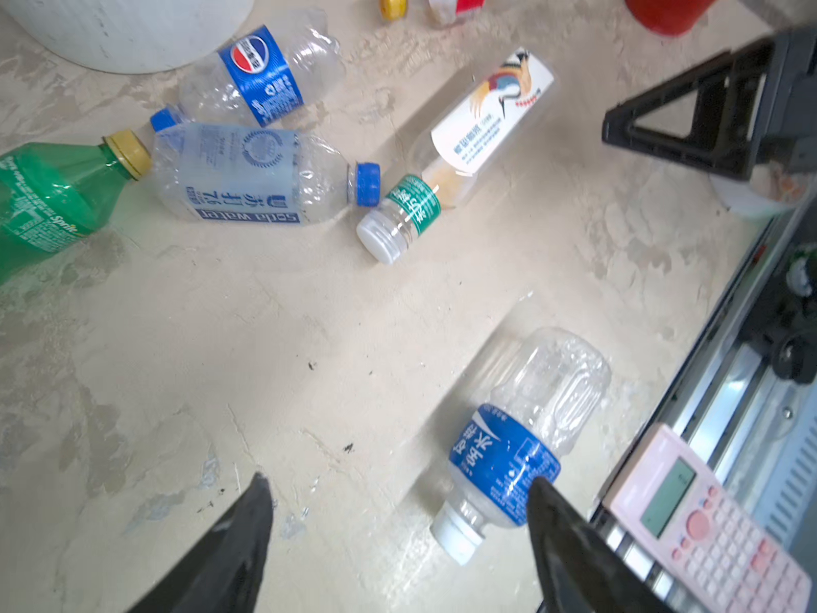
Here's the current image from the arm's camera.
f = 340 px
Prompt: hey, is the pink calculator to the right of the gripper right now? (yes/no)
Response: yes

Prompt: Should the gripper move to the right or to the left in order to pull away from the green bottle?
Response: right

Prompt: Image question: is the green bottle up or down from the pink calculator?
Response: up

